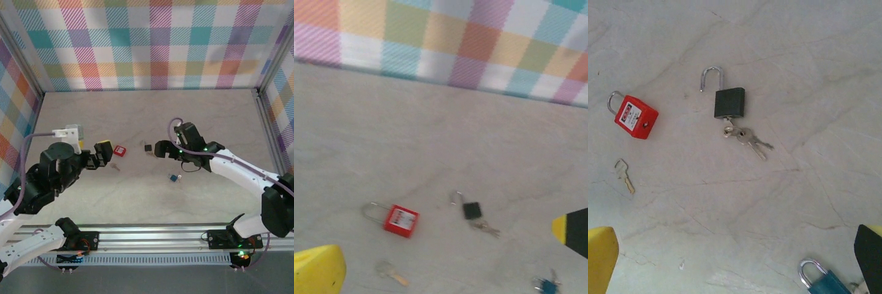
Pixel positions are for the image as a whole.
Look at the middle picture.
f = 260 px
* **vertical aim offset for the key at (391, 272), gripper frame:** 24.0 centimetres down
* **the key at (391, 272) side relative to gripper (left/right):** Left
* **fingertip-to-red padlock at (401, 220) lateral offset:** 11.3 centimetres to the left
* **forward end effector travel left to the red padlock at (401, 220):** 25.8 centimetres
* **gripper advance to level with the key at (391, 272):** 19.8 centimetres
